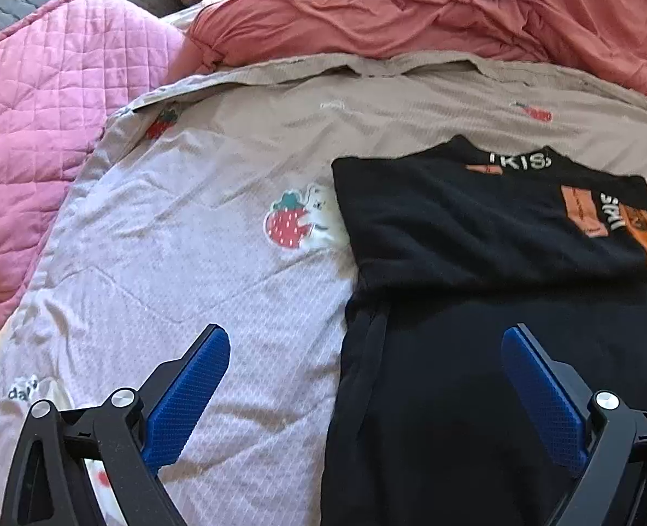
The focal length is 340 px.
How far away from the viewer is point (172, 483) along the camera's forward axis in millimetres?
163

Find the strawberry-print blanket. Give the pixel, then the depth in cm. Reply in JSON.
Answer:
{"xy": [200, 282], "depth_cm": 27.2}

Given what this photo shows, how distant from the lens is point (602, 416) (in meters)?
0.052

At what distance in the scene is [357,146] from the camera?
0.373 m

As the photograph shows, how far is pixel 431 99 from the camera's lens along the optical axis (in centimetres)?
43.3

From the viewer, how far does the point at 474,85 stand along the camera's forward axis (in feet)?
1.543

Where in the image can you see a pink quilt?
[20,135]

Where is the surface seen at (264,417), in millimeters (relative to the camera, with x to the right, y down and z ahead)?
(-39, 96, 193)

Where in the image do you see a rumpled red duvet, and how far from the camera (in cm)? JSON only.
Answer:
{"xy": [474, 9], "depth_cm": 45.9}

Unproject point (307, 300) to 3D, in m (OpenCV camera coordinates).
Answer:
(-0.012, 0.028, 0.251)

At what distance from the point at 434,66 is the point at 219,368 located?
578 mm

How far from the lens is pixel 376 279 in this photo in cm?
23.3

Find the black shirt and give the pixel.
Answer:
(501,326)

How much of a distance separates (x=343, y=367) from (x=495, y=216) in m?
0.173

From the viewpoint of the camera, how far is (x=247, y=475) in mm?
170

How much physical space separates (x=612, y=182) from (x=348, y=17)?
0.501 m

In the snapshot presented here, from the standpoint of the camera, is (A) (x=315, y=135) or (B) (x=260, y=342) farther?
(A) (x=315, y=135)

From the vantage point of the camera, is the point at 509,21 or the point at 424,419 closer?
the point at 424,419

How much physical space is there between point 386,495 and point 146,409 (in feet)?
0.456

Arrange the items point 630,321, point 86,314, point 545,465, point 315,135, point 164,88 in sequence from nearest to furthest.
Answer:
point 545,465 < point 630,321 < point 86,314 < point 315,135 < point 164,88

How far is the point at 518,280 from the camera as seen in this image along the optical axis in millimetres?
223
